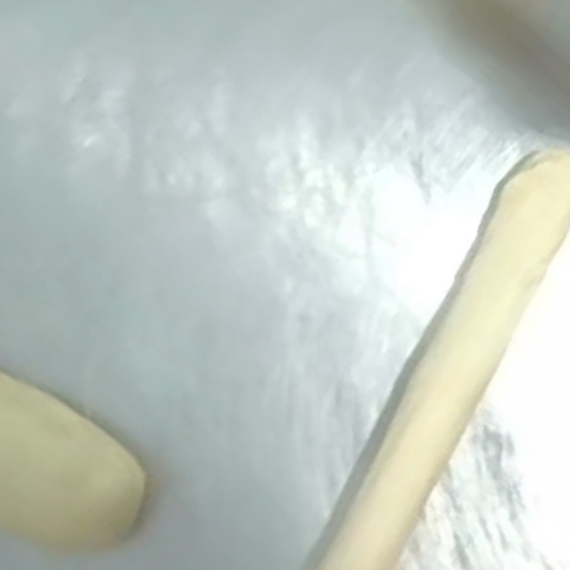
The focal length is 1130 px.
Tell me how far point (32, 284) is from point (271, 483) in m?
0.129

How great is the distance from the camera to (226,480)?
45.9 cm

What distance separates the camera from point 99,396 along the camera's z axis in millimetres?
467

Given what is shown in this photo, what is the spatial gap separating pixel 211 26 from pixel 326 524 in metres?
0.212

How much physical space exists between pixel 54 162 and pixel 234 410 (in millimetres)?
131

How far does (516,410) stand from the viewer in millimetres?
448

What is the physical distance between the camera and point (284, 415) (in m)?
0.457

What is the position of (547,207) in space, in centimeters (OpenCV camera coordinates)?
(10.4, -3.1, 44.0)

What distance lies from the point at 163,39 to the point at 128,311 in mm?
118

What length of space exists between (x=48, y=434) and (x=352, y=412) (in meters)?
0.116

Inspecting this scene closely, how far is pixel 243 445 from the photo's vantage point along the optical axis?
0.458 m

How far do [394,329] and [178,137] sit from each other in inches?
4.80

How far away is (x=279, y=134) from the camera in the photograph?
0.472m

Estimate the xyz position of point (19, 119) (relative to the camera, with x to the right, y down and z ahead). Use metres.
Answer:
(-0.113, -0.071, 0.489)

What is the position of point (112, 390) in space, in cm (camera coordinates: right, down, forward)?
(-6.8, 4.1, 46.6)

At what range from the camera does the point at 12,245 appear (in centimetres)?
48.6

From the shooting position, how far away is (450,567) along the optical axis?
448mm

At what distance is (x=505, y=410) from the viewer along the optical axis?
17.65 inches
